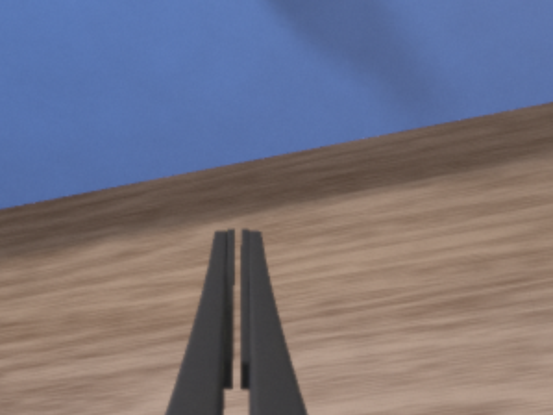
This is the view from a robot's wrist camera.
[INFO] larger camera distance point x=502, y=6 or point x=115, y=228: point x=115, y=228
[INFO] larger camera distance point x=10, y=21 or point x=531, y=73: point x=531, y=73
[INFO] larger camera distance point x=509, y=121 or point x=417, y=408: point x=509, y=121
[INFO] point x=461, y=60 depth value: 0.489 m
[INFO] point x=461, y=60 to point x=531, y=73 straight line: 0.066 m
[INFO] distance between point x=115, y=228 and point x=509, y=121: 0.569 m
